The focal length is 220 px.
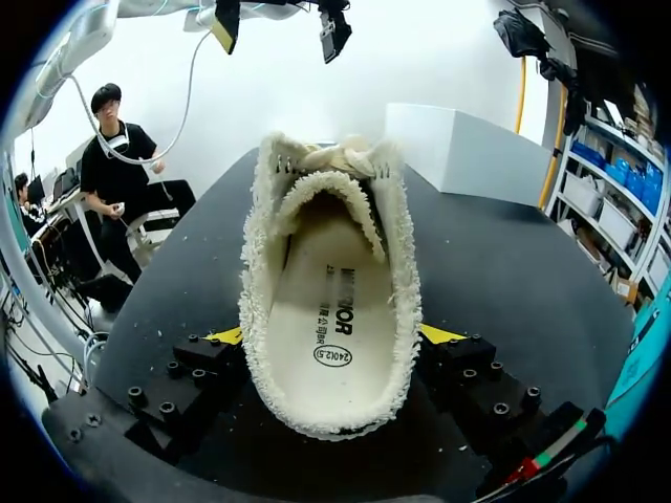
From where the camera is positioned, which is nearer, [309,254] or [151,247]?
[309,254]

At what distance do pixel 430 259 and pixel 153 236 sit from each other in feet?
6.774

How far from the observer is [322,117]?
1224mm

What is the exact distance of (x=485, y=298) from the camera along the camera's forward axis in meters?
0.151

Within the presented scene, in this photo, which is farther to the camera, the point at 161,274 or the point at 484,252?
the point at 484,252

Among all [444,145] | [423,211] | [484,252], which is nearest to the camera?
[484,252]

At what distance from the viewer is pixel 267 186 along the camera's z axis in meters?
0.099

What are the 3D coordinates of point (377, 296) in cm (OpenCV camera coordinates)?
(2.2, 2.5, 11.6)

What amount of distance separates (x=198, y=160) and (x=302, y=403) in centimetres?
162.0

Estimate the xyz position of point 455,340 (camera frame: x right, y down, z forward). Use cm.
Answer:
(5.0, 3.8, 7.7)

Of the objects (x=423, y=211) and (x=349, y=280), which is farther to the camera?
(x=423, y=211)

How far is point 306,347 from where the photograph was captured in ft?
0.308

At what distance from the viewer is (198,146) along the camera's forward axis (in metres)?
1.154

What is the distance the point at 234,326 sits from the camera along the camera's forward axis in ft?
0.411

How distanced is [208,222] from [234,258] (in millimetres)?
88

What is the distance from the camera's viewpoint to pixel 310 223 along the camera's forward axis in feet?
0.495

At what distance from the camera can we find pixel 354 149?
170mm

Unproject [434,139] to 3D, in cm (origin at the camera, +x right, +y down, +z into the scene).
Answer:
(16.8, -18.8, 32.2)

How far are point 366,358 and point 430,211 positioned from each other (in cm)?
23.3

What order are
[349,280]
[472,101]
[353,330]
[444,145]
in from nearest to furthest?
1. [353,330]
2. [349,280]
3. [444,145]
4. [472,101]

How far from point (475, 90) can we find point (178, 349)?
185.9 cm

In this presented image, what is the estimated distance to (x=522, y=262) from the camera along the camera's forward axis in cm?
18.8

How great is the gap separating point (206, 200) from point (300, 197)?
245mm
